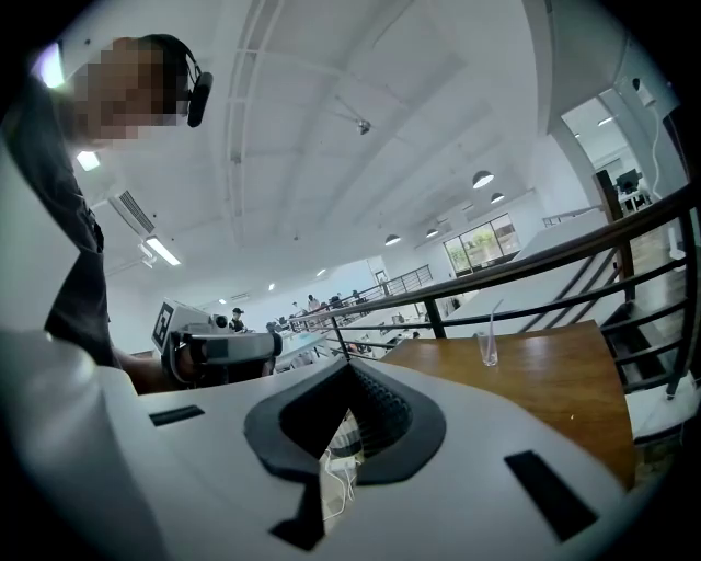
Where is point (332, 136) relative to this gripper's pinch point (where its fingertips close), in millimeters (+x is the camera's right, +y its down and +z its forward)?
(-274, -2616, 2290)

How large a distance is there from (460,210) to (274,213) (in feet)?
21.994

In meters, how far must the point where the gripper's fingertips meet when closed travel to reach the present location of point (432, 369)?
0.748

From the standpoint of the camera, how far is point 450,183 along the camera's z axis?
4.634 meters

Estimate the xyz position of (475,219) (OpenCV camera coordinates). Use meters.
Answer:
(5.657, -2.684, 6.033)

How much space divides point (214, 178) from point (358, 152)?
9.218 feet

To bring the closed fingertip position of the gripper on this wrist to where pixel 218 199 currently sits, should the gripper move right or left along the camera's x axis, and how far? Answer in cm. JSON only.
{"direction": "left", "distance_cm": 246.0}

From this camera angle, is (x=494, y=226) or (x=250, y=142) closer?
(x=250, y=142)

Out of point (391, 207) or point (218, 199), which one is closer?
point (218, 199)

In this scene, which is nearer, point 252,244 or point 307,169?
point 307,169

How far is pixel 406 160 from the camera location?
11.590 ft

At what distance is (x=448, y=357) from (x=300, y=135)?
11.050ft

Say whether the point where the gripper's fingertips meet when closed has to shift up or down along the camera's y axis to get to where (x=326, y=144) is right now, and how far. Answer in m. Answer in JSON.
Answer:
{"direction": "up", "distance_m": 2.562}

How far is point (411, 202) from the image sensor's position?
5485mm

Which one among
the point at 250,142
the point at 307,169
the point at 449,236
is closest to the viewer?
the point at 250,142

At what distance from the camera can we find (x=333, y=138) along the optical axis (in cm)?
245.5

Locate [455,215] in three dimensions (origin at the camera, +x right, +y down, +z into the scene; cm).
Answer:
(432.4, -262.9, 577.4)

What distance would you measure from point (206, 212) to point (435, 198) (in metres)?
6.965

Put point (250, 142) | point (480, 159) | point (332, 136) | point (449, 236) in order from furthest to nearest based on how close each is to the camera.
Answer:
1. point (449, 236)
2. point (480, 159)
3. point (332, 136)
4. point (250, 142)

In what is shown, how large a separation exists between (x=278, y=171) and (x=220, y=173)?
1.130 m

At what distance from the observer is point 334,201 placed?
4464 millimetres

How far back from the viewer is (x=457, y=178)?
14.324 feet

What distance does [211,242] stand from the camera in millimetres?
3574

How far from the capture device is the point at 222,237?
141.05 inches

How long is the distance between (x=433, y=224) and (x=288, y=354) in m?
7.347

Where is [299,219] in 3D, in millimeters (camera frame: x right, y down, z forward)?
(-1470, -1831, 4737)

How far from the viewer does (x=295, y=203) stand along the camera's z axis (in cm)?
390.8
